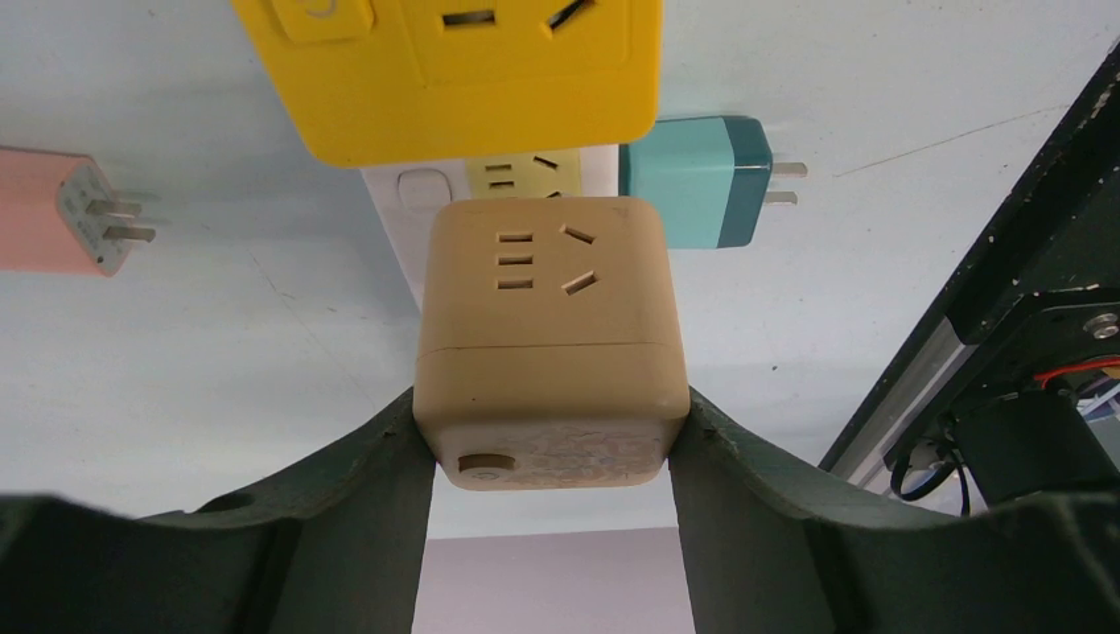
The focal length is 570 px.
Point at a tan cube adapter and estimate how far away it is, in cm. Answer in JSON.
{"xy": [548, 330], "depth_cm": 11.6}
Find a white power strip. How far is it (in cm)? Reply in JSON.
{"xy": [411, 227], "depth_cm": 18.7}
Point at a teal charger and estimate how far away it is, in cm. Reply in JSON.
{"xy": [694, 181], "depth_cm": 18.2}
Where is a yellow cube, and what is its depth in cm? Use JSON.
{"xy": [449, 73], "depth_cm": 8.4}
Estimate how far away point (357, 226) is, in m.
0.226
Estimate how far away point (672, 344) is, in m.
0.118
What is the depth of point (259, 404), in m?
0.336
